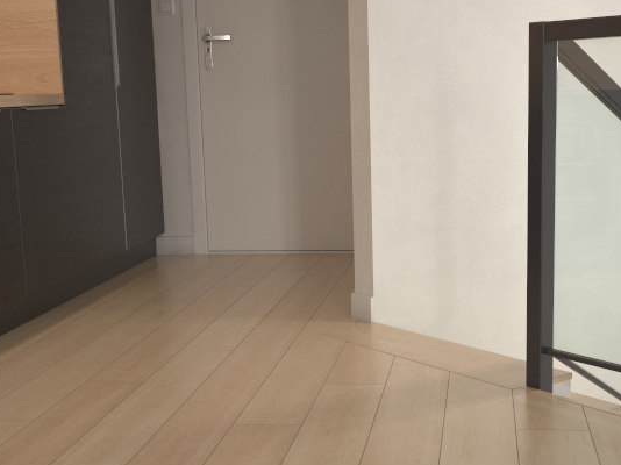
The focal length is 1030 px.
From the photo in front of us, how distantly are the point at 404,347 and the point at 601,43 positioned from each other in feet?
4.03

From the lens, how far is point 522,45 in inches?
160

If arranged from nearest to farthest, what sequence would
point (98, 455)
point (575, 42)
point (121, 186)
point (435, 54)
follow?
point (98, 455) < point (575, 42) < point (435, 54) < point (121, 186)

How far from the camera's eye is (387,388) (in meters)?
2.91

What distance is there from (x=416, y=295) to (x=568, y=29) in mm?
1448

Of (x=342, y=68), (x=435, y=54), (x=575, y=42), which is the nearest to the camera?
(x=575, y=42)

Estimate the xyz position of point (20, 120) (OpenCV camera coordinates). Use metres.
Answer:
(-1.05, -0.41, 3.82)

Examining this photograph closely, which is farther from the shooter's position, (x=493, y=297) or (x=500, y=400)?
(x=493, y=297)

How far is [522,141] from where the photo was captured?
411cm

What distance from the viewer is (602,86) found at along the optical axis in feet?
8.53

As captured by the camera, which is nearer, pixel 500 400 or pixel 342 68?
pixel 500 400

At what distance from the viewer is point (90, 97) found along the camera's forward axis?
4491 millimetres

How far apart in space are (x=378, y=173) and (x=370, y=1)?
0.59 meters

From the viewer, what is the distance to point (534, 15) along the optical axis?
4.07 m

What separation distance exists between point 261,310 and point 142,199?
138 centimetres

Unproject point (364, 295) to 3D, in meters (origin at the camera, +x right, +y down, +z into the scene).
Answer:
(0.20, 0.23, 3.76)

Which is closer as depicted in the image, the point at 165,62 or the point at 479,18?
the point at 479,18

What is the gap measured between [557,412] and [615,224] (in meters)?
0.51

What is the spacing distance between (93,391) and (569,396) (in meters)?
1.39

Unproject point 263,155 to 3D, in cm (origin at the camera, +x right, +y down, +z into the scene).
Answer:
(-24, -40, 535)

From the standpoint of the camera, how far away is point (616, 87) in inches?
101

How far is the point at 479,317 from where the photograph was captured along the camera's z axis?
4064 mm

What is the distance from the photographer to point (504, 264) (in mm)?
4113
